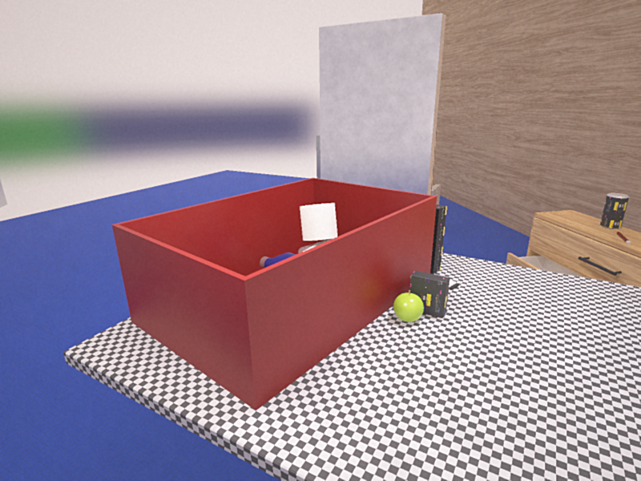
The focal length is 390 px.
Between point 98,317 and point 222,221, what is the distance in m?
1.81

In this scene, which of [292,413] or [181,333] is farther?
[181,333]

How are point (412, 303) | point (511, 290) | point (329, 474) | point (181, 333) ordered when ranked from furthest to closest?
point (511, 290) → point (412, 303) → point (181, 333) → point (329, 474)

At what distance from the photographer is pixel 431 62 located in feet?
6.39

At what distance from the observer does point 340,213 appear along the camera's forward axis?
1.15 metres

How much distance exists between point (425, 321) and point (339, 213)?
0.45 metres

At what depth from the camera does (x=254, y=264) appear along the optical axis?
1070 millimetres

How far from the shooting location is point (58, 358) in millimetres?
1959

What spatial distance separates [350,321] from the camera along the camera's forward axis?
0.76m

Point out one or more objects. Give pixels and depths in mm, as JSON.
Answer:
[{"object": "box", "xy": [431, 292], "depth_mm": 833}, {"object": "mug", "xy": [318, 221], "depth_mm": 841}]

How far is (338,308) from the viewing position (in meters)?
0.72

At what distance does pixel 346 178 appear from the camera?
237.6 cm

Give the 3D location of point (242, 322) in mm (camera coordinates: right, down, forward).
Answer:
(-111, 116, 554)

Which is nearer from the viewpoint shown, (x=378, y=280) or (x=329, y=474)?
(x=329, y=474)

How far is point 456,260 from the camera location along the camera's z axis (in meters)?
1.14

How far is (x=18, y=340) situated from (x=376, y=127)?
89.23 inches

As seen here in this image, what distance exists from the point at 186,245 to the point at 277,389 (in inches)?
16.63

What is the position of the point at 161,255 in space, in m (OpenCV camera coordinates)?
(-0.269, 0.025, 0.661)
